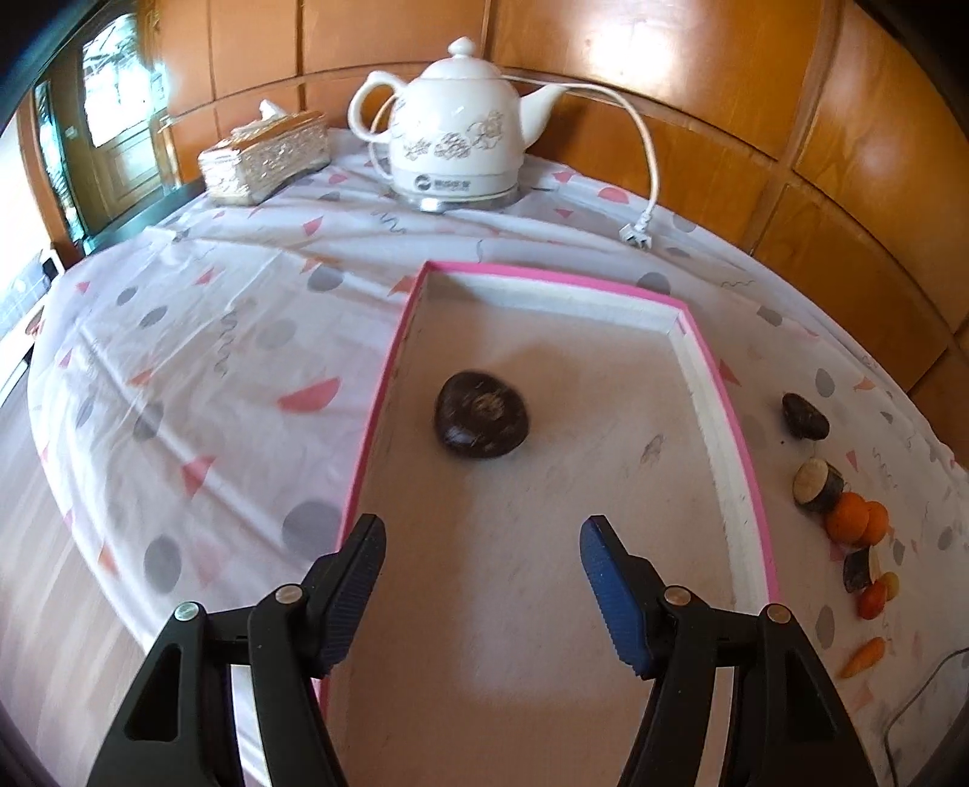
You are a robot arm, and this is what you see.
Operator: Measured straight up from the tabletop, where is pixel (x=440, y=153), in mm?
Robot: Measured up from the tabletop, pixel (x=440, y=153) is at 64 mm.
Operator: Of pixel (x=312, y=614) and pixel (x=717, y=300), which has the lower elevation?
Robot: Of pixel (x=312, y=614) and pixel (x=717, y=300), pixel (x=717, y=300) is lower.
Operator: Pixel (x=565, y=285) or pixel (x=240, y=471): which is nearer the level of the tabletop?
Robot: Of pixel (x=565, y=285) and pixel (x=240, y=471), pixel (x=240, y=471) is lower.
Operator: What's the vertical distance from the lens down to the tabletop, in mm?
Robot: The lens's height over the tabletop is 161 mm.
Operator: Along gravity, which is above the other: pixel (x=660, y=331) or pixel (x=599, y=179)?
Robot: The one that's higher is pixel (x=599, y=179).
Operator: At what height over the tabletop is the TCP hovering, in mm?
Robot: To bring its tips level with the tabletop, the hand must descend 34 mm.
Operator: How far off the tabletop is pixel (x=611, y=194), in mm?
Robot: Measured up from the tabletop, pixel (x=611, y=194) is at 24 mm.
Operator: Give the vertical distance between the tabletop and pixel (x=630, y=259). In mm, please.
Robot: Measured up from the tabletop, pixel (x=630, y=259) is at 24 mm.
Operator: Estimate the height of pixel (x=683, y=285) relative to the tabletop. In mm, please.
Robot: Relative to the tabletop, the height of pixel (x=683, y=285) is 18 mm.
